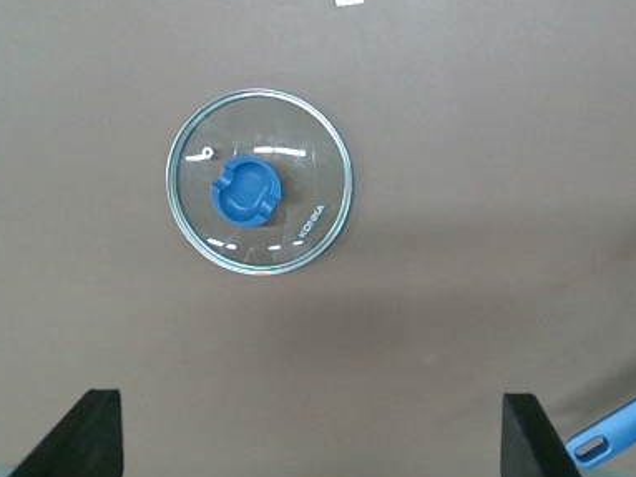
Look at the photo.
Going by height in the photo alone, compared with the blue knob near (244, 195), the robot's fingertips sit lower.
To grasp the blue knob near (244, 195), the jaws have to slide left.
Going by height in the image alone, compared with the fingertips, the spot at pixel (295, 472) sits lower.
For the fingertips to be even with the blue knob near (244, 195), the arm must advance 38.2 cm.
